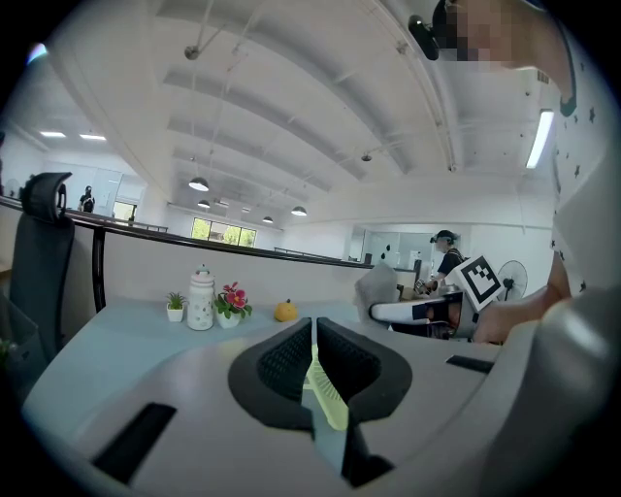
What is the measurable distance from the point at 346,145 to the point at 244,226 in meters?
4.505

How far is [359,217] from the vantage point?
4499 millimetres

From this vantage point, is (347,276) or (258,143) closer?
(347,276)

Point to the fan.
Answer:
(328, 400)

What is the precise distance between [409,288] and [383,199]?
290.4 cm

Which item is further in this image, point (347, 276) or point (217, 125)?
point (217, 125)

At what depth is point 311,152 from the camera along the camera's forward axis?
138.70 inches

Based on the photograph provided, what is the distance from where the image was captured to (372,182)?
4.266 meters

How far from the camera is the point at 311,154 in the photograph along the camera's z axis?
3623mm

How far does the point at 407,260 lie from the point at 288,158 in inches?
202.94

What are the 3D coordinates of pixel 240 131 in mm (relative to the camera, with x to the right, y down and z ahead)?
(-1751, -2811, 2834)

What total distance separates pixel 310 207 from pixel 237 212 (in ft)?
10.098

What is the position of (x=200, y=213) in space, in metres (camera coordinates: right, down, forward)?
(-4.215, -1.248, 4.701)

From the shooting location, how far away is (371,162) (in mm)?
3463

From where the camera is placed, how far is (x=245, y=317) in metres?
0.494

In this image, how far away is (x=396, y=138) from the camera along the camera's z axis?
7.899 feet

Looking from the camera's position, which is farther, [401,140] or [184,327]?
[401,140]

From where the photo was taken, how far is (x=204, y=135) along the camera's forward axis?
264.1 centimetres
